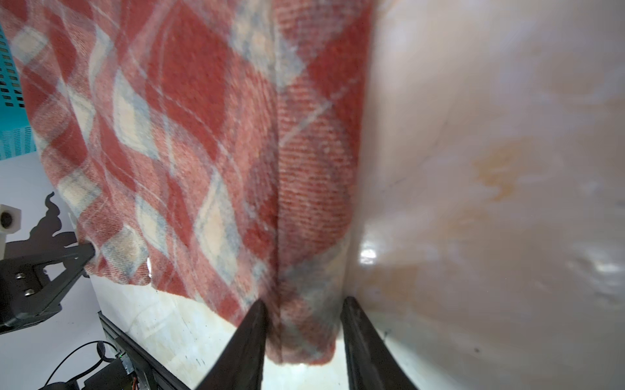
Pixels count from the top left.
Q1. how far sideways is the plaid fabric at (194, 104) from the tool tip
Reply in plain English.
A1. 51 mm left, more or less.

Q2. What's the depth of the plaid fabric at (194, 104) in this frame? Reply in plain English.
A2. That's 99 mm.

